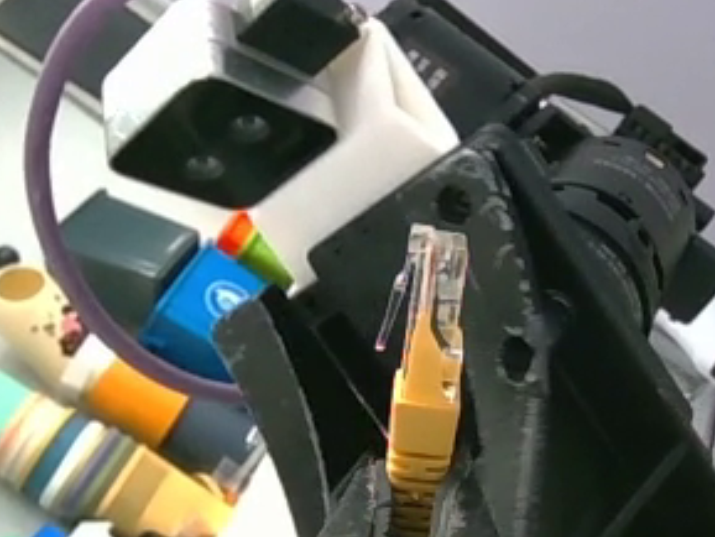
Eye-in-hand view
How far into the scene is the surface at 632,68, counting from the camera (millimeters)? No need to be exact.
750 mm

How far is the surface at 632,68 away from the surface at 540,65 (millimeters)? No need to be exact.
71 mm

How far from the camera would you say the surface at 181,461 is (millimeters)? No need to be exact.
2565 mm

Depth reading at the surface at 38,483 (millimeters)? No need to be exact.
2694 mm

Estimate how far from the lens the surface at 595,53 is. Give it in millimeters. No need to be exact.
752 mm

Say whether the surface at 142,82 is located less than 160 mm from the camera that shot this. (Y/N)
N

